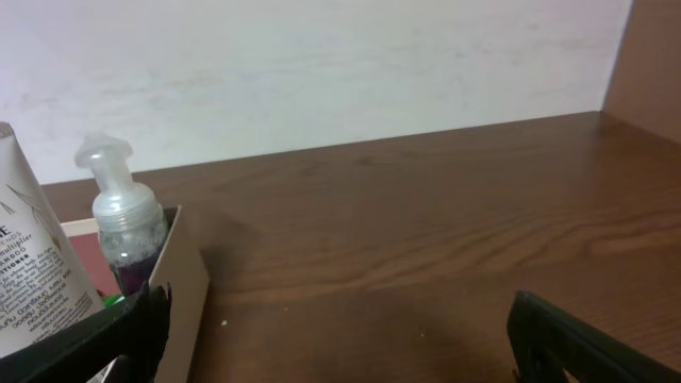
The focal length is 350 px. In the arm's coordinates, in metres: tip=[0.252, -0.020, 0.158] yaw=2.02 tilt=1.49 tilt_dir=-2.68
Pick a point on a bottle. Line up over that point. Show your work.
Bottle: at (126, 207)
Where the gripper would land: below the picture
Gap right in the picture ≈ -0.156 m
Gap up in the picture ≈ 0.139 m
Picture right, in the arm's axes = (cos(yaw), sin(yaw)) = (cos(2.02), sin(2.02)) = (-0.434, 0.901)
Picture up, in the arm's axes = (-sin(yaw), cos(yaw)) = (-0.901, -0.434)
Move = gap right * picture right + gap up * picture up = -0.156 * (-0.434, 0.901) + 0.139 * (-0.901, -0.434) = (-0.058, -0.201) m
Goal = tip + move = (0.252, -0.020) + (-0.058, -0.201) = (0.194, -0.221) m
Length of the move = sqrt((-0.058)^2 + (-0.201)^2) = 0.209 m
Lined up already (within 0.02 m)? 0.209 >= 0.02, so no
